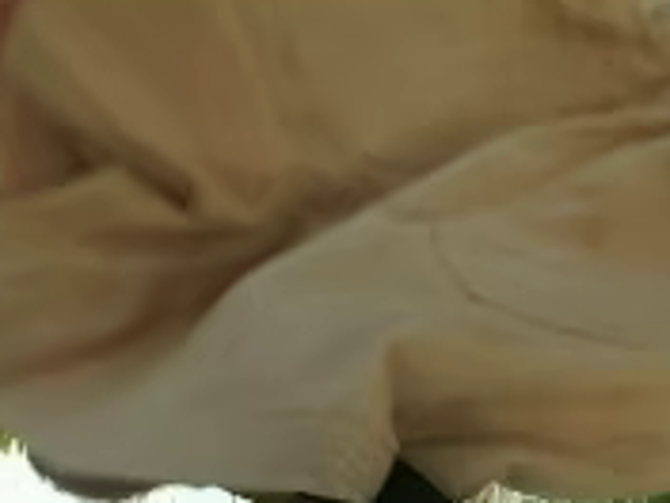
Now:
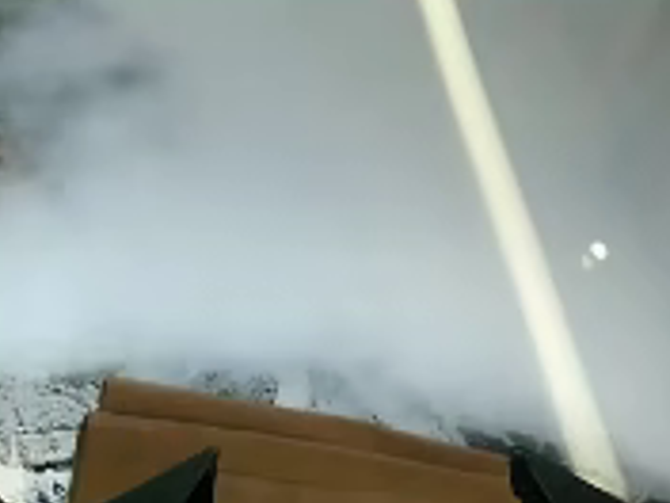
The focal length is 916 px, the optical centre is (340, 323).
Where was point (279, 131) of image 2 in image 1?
out of view
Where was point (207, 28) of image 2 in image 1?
out of view
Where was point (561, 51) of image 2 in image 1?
out of view
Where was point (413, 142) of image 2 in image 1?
out of view
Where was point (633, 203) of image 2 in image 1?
out of view
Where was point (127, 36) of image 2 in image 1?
out of view
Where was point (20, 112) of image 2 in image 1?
out of view
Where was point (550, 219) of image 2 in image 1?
out of view
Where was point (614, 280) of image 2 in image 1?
out of view
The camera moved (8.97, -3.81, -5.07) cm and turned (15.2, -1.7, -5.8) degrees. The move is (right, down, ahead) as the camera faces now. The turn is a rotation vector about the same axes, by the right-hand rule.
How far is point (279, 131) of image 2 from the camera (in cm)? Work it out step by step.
Match in image 1: out of view, so can't triangulate
Estimated depth ≈ 65.6 cm
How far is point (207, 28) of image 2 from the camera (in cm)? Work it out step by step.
Match in image 1: out of view, so can't triangulate
Estimated depth ≈ 67.8 cm
